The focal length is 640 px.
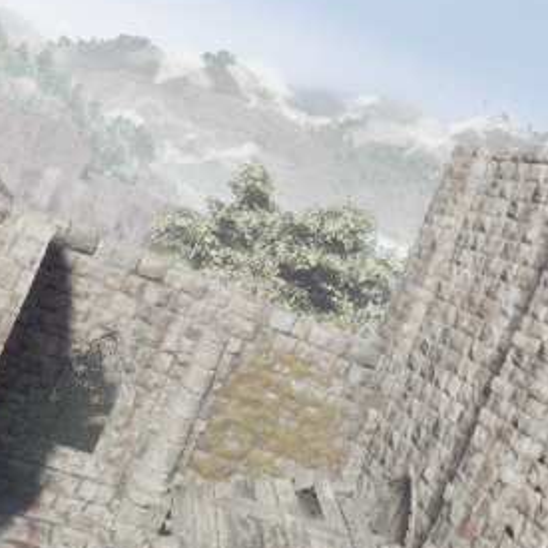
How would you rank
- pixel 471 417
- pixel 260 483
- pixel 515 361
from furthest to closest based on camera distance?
pixel 260 483, pixel 471 417, pixel 515 361

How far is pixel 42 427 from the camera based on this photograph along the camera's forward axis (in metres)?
22.9

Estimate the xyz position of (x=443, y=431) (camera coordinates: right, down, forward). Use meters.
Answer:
(3.73, 3.38, 14.71)

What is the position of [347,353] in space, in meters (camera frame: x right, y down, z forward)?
(1.86, 1.93, 16.62)

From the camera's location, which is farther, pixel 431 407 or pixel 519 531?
pixel 431 407

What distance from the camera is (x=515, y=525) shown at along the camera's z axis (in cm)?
1219

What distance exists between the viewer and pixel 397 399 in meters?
16.7

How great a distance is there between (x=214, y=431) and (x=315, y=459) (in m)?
2.87

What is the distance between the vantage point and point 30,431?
1485cm

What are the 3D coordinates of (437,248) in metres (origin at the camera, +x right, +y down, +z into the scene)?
(4.21, -0.75, 16.60)

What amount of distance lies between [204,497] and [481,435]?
6633 mm

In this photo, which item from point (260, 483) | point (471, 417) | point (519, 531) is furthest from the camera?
point (260, 483)

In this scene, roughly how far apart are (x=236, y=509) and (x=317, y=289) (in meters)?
11.8

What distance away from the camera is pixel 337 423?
55.6 ft

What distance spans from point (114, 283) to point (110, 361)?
67.0 feet

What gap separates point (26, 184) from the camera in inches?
2695

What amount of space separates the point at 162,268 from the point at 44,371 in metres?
3.41

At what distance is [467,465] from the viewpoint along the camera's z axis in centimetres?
1321

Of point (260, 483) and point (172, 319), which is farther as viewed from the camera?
point (260, 483)

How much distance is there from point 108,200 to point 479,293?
64133mm

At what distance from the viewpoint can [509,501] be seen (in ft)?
40.3

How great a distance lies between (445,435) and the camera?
47.9ft

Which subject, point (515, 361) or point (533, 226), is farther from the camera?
point (533, 226)
